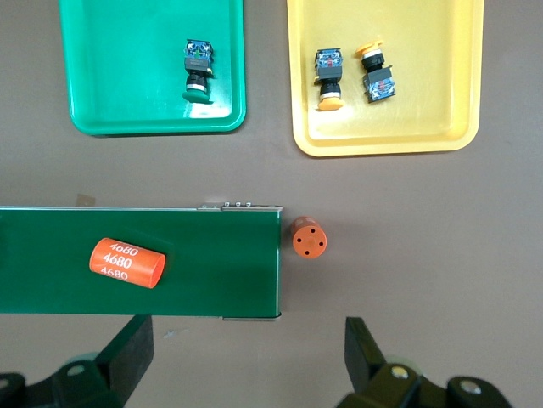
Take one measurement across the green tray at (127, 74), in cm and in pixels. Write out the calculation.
True span ≈ 25.2 cm
Edges: (65, 67), (243, 63)
Span in pixels = √((243 − 65)² + (67 − 63)²) = 178 px
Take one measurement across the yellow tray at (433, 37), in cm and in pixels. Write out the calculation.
True span ≈ 26.5 cm
Edges: (291, 78), (479, 78)
Span in pixels = 479 − 291 = 188 px
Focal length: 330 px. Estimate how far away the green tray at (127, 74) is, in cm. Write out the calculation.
Distance from the camera = focal length × true span ÷ span in pixels = 330 × 25.2 ÷ 178 = 46.7 cm
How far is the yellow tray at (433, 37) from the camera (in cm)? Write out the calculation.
Distance from the camera = focal length × true span ÷ span in pixels = 330 × 26.5 ÷ 188 = 46.5 cm
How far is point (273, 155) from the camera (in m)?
0.498
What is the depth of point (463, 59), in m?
0.466
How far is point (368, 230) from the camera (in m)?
0.513
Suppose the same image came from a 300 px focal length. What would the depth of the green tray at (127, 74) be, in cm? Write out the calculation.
Distance from the camera = focal length × true span ÷ span in pixels = 300 × 25.2 ÷ 178 = 42.5 cm
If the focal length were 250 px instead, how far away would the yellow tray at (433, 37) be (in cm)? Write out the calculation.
Distance from the camera = focal length × true span ÷ span in pixels = 250 × 26.5 ÷ 188 = 35.2 cm
